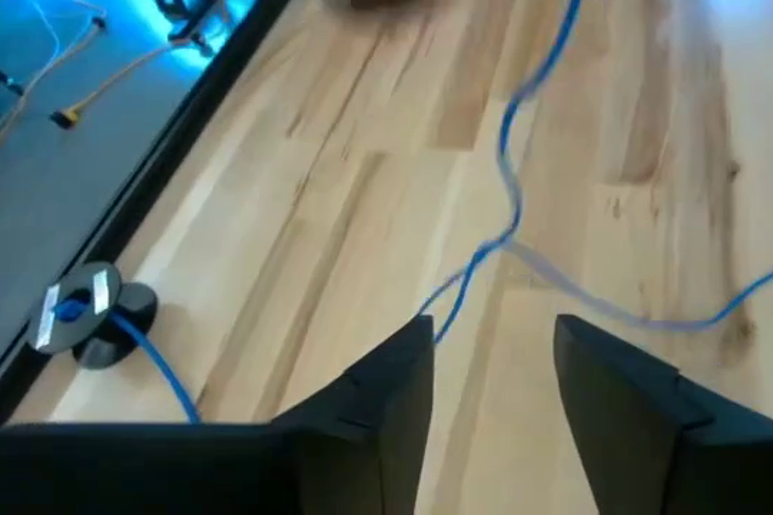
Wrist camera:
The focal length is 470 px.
Determine the physical width of the small black spool located at column 90, row 335.
Answer: I'd put it at 7.4cm.
How far away does the small black spool located at column 90, row 335 sit from the point where this was shot?
Answer: Estimated at 29.5cm.
